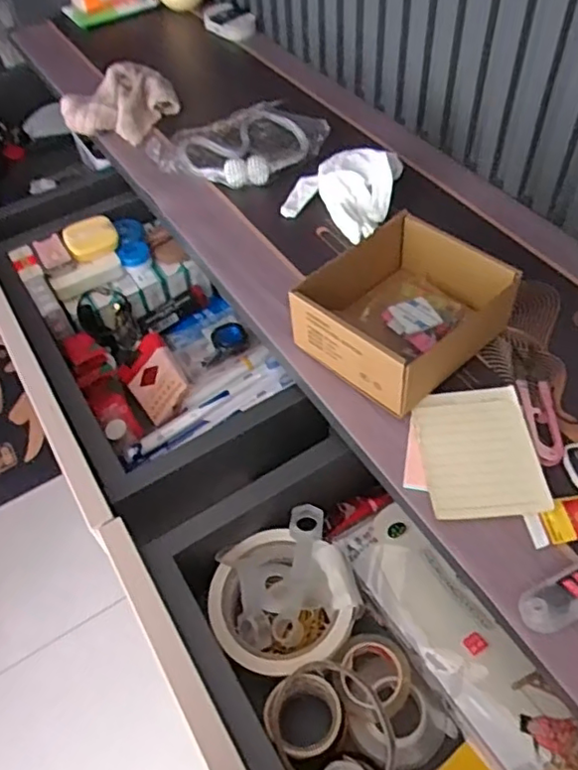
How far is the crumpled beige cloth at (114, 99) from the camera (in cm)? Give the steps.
Opposite edges: (73, 133), (162, 75)
Real span ≈ 12.4 cm
Span in the image = sqrt((162 - 73)^2 + (133 - 75)^2) = 106 px
Focal length ≈ 610 px
Distance from the camera = focal length * real span / span in the image = 610 * 12.4 / 106 = 71.4 cm
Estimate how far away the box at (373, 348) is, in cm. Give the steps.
Opposite edges: (327, 369), (469, 245)
Real span ≈ 14.3 cm
Span in the image = sqrt((469 - 327)^2 + (369 - 245)^2) = 189 px
Distance from the camera = focal length * real span / span in the image = 610 * 14.3 / 189 = 46.2 cm
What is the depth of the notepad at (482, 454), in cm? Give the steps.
Opposite edges: (465, 391), (494, 518)
Real span ≈ 8.9 cm
Span in the image = sqrt((494 - 465)^2 + (518 - 391)^2) = 130 px
Distance from the camera = focal length * real span / span in the image = 610 * 8.9 / 130 = 41.8 cm
